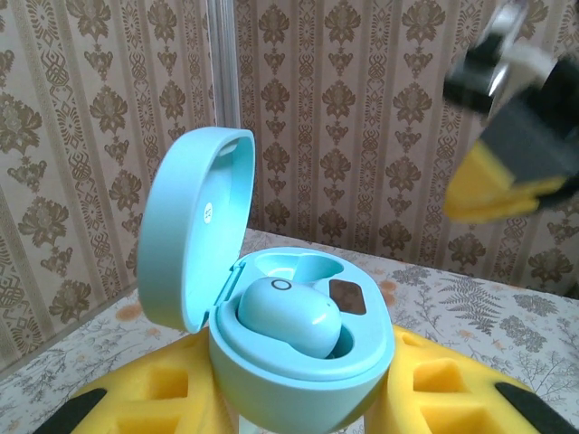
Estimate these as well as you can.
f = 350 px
If a tracker's offset is estimated x minus true x (rightward positive), and it put the estimate on the lid when the truth was the unseated earbud near (282, 309), is the offset negative or positive?
Negative
If the image is cropped to the columns between its right edge and the unseated earbud near (282, 309)'s center, is the lid's center inside the crop?
No
With col = 1 - int(2 * x / width), which index would the light-blue charging case near (194, 279) get, column 0 or column 1?
Column 1
